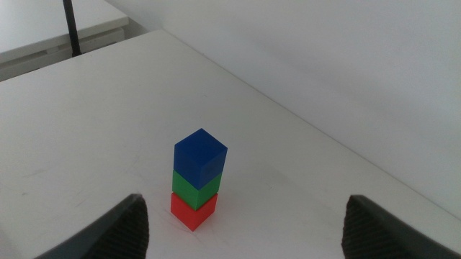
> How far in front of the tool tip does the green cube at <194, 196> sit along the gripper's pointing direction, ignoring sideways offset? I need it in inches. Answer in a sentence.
Measured along the approach axis, the fingertips are short of the green cube at <194, 196> by 11.2 inches.
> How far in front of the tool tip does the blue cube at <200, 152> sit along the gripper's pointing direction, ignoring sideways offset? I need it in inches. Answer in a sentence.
Measured along the approach axis, the fingertips are short of the blue cube at <200, 152> by 11.0 inches.
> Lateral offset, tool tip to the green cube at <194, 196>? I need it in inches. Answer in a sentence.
Relative to the jaws, the side-to-side position of the green cube at <194, 196> is 2.1 inches to the left.
